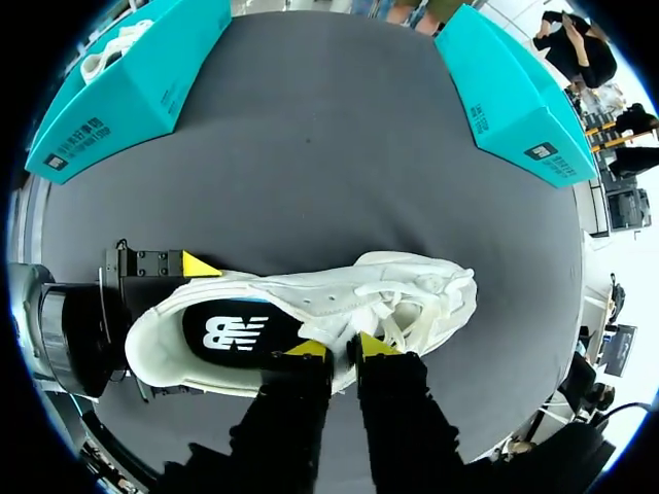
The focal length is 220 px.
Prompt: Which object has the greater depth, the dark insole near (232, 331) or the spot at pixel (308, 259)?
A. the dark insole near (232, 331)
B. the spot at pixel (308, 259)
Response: B

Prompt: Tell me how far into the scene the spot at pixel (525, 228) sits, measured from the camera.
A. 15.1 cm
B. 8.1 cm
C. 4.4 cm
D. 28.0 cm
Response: D

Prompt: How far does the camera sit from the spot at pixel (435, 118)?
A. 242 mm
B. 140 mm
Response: A

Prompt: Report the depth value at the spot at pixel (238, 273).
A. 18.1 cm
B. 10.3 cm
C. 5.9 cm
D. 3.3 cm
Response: A

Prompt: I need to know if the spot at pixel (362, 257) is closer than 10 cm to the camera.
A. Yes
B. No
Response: B

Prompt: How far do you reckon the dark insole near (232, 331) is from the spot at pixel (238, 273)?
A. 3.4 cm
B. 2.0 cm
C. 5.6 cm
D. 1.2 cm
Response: C

